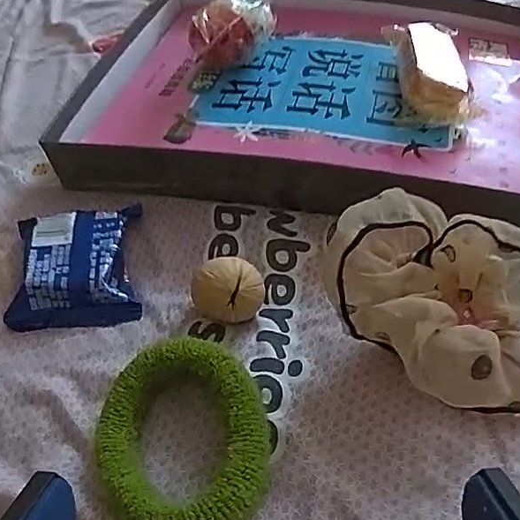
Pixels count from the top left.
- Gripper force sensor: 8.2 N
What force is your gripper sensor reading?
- My gripper force sensor reads 8.2 N.
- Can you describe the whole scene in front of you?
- I see a patterned cloth with several small things laid out on it, including a blue packet, a round tan nut, a fuzzy green ring and a cream scrunchie with dark edging. Behind them is a dark-edged shallow box or lid with a pink and blue printed surface, and two clear-wrapped items rest on it. The tips of my gripper show at the bottom corners.
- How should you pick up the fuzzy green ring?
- Close your jaws gently across one side of the ring, since it looks soft and will squash easily.
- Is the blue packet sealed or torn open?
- The blue packet looks sealed.
- How wide is the walnut seen at column 227, row 290, for grasping purposes? (in cm) A rough figure will do. Reply in plain English.
- Probably around 3cm.
